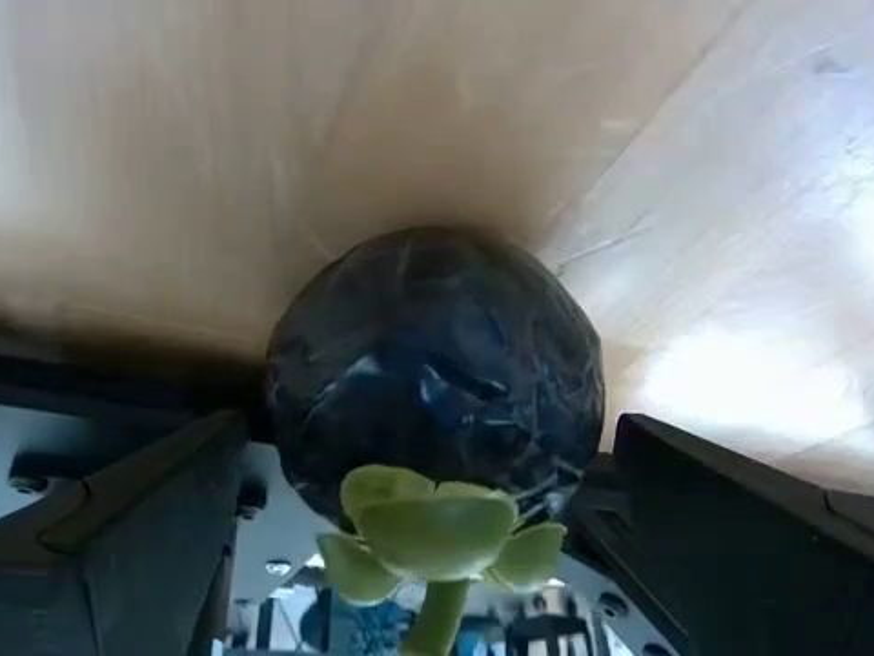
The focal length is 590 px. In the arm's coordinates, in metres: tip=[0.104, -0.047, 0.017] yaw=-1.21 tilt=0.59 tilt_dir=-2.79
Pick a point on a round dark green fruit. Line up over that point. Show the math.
Round dark green fruit: at (434, 347)
Where the gripper would land: (427, 437)
Offset right in the image ≈ -0.001 m
Offset up in the image ≈ 0.028 m
Image right, in the arm's axes = (cos(yaw), sin(yaw)) = (cos(-1.21), sin(-1.21)) = (0.353, -0.936)
Image up, in the arm's axes = (-sin(yaw), cos(yaw)) = (0.936, 0.353)
Move = offset right · image right + offset up · image up = -0.001 · (0.353, -0.936) + 0.028 · (0.936, 0.353) = (0.026, 0.011) m
Target = tip + move = (0.104, -0.047) + (0.026, 0.011) = (0.130, -0.036) m
Distance to move = √(0.026² + 0.011²) = 0.028 m
Lined up before moving (within 0.02 m)? 0.028 ≥ 0.02, so no
